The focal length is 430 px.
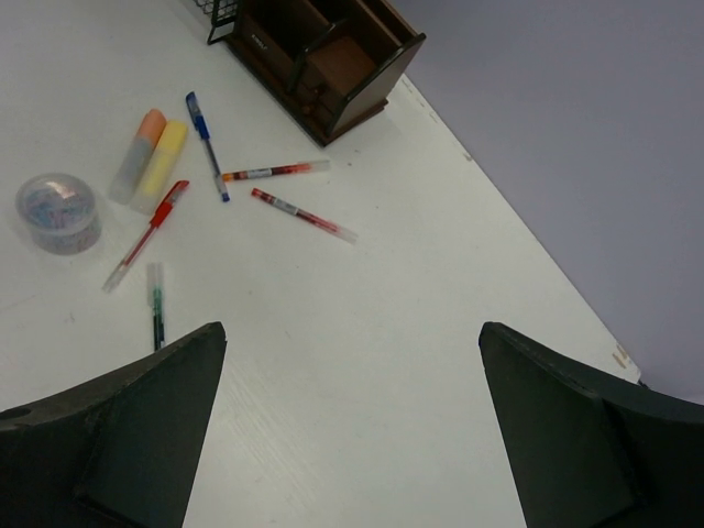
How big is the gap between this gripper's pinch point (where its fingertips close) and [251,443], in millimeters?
328

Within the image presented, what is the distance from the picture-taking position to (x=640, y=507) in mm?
68

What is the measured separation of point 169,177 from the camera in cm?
48.2

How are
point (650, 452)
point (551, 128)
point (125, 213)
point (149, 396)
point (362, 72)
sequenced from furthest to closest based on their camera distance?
point (551, 128) > point (362, 72) > point (125, 213) > point (149, 396) > point (650, 452)

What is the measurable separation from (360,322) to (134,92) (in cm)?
37.8

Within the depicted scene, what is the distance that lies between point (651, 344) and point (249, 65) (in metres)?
0.71

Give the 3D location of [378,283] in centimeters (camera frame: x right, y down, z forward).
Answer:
(2.7, 2.0, 54.5)

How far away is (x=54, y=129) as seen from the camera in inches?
17.73

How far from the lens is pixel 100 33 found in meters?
0.51

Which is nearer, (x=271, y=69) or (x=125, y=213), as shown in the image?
(x=125, y=213)

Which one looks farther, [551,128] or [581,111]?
[551,128]

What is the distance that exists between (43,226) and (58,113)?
0.16 metres

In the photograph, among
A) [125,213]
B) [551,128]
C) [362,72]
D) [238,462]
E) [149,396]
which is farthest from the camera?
[551,128]

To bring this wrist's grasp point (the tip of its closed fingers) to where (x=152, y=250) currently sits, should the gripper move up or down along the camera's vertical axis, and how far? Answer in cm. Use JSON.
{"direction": "up", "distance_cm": 4.1}

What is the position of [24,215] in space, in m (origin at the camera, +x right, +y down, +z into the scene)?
(-0.286, -0.045, 0.367)

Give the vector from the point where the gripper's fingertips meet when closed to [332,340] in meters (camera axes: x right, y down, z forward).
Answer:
(-0.026, 0.060, 0.345)

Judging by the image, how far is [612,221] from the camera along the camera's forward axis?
600 millimetres

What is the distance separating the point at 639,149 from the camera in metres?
0.53

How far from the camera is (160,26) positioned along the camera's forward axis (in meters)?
0.55

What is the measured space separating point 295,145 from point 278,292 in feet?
0.67

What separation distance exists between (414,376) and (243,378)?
0.20m

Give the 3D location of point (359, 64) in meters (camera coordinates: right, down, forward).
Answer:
(0.002, -0.256, 0.544)

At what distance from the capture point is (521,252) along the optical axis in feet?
2.19

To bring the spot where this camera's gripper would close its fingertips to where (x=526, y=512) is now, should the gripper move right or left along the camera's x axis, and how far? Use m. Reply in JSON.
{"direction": "right", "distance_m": 0.047}

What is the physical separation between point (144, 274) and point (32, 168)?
153mm

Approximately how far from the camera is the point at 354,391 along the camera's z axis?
483 mm

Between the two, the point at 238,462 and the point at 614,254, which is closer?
the point at 238,462
